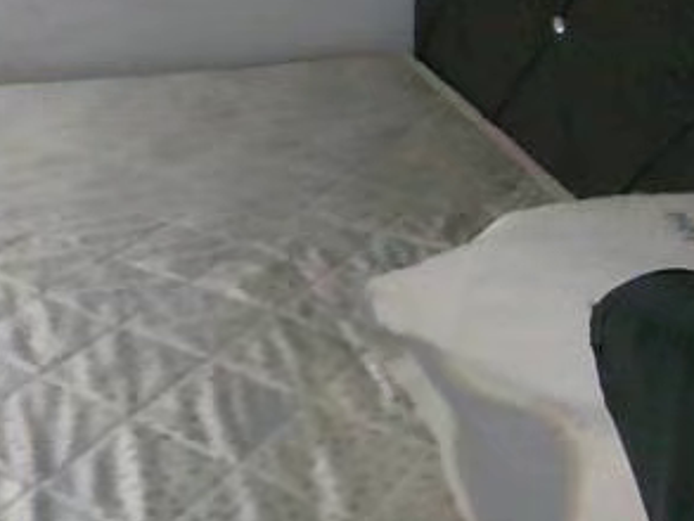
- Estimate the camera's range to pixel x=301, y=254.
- 93.7 centimetres
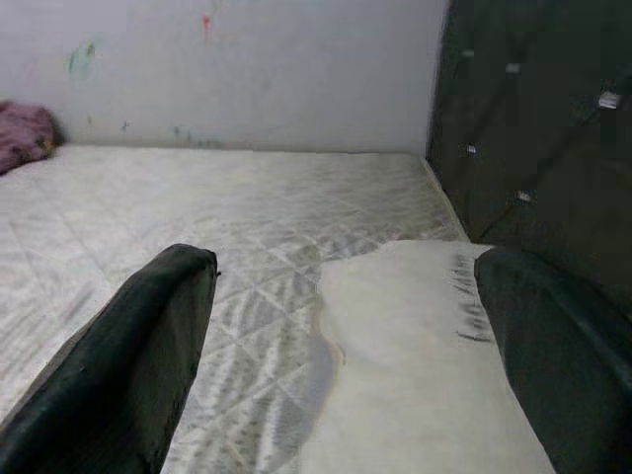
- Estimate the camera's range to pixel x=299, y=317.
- 65.5 centimetres
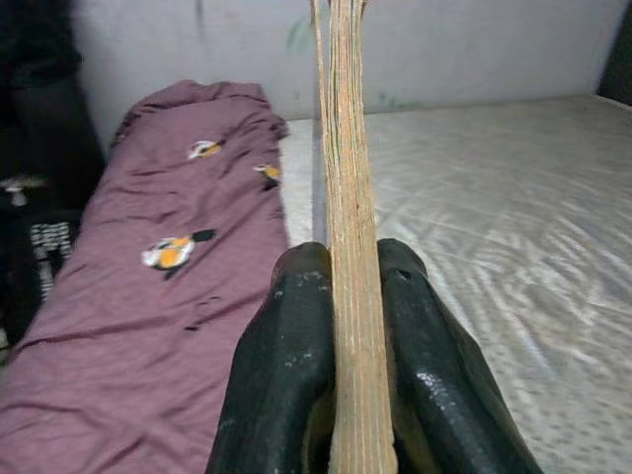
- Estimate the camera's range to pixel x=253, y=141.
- 110.0 centimetres
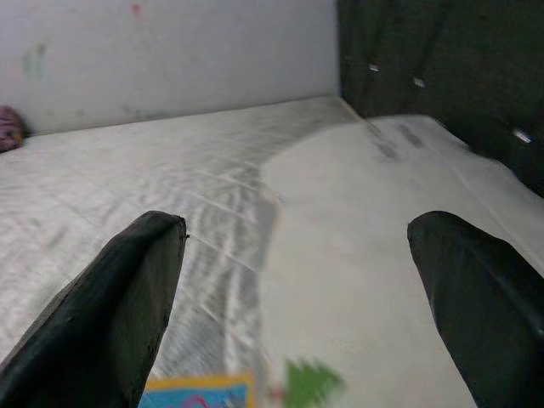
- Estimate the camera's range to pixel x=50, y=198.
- 83.7 centimetres
